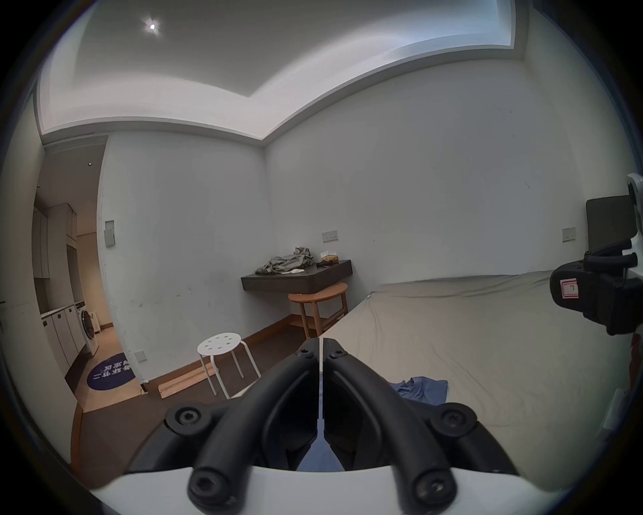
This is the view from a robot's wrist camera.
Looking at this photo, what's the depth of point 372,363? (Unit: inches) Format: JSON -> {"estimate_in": 23.7}
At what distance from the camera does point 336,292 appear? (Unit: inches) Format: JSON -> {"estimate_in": 49.3}
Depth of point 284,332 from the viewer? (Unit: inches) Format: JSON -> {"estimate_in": 83.1}
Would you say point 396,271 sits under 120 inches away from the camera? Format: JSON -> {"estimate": true}
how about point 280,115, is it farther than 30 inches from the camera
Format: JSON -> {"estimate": true}
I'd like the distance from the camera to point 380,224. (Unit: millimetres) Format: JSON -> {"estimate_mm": 1548}
